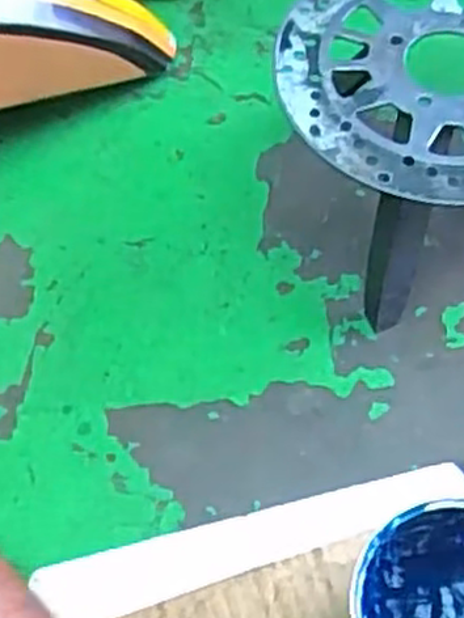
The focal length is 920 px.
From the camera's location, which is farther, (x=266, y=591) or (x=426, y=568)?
(x=266, y=591)

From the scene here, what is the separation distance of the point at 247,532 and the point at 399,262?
0.633 feet

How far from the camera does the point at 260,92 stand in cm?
73.4

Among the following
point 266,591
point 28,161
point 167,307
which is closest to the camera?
point 266,591

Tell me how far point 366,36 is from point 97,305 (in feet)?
0.831

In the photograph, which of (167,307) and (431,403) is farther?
(167,307)

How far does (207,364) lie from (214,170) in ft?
0.542

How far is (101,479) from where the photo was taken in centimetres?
57.0

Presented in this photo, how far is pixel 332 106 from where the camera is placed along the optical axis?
1.786ft

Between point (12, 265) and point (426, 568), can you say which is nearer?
point (426, 568)

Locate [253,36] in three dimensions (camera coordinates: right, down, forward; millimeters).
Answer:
(18, -226, 766)

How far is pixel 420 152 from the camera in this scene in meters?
0.520

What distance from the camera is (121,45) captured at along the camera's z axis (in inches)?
27.92

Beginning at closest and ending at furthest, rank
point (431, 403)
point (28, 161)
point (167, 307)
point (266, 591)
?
1. point (266, 591)
2. point (431, 403)
3. point (167, 307)
4. point (28, 161)

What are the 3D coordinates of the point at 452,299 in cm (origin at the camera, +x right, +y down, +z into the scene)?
(15.0, -0.7, 61.7)

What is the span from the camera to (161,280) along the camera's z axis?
2.139 ft

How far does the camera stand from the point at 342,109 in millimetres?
543

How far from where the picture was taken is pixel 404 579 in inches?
18.29

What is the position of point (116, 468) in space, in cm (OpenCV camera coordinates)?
(-7.0, 9.7, 57.3)

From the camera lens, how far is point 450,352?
0.596 m

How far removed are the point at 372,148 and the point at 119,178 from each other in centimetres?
24.3

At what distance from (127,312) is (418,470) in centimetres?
22.7

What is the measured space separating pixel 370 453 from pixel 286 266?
0.508ft
